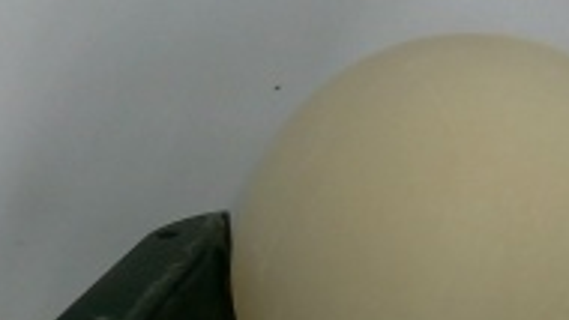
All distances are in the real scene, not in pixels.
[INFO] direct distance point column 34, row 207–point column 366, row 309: 73 mm
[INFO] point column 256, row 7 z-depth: 133 mm
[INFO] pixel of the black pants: Not visible
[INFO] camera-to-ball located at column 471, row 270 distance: 72 mm
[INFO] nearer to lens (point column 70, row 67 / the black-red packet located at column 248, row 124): Not in view
